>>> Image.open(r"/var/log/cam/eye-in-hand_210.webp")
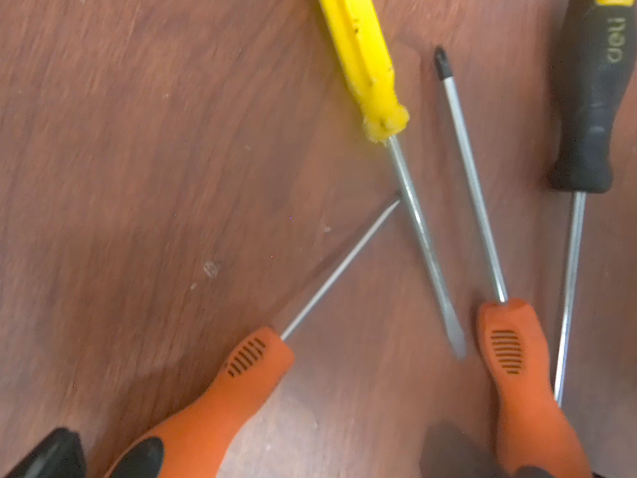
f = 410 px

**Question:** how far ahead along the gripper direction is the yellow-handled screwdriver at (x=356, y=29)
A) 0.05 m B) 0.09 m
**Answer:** B)

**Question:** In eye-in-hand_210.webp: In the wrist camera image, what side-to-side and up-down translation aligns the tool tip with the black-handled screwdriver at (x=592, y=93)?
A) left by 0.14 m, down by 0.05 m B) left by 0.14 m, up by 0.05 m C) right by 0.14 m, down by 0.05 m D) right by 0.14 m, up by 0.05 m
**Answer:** D)

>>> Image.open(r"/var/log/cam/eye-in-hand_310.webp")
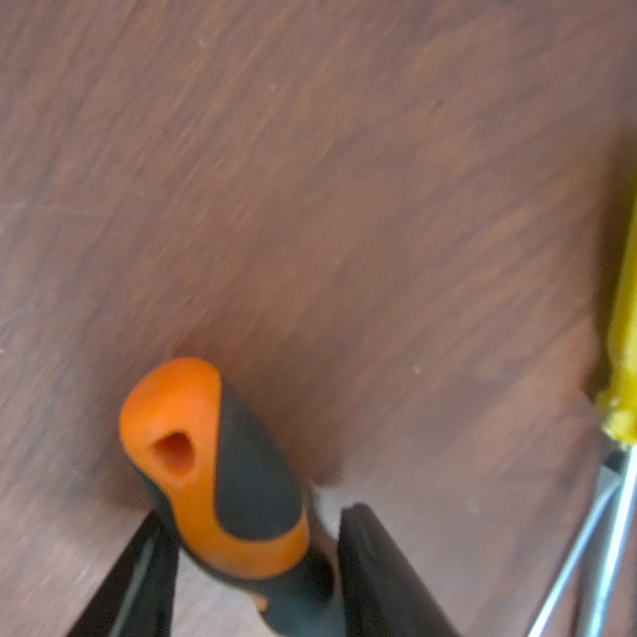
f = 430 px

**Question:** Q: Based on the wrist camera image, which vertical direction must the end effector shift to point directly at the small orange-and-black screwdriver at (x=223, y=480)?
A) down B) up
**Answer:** B)

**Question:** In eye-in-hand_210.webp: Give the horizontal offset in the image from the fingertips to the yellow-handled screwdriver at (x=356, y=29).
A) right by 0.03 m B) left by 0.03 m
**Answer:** A)

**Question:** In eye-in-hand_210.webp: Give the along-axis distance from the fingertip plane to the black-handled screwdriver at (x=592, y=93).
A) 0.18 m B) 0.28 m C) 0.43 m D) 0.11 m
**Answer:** D)

